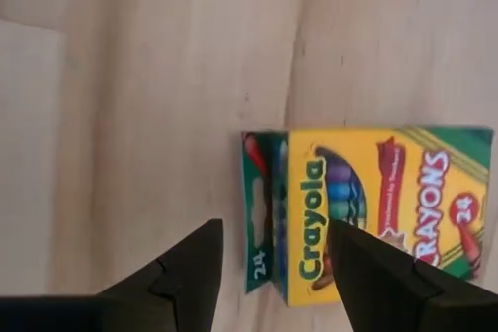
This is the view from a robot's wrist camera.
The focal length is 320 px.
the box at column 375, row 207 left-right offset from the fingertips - Right 4.3 cm
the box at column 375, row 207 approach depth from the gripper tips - 2.5 cm
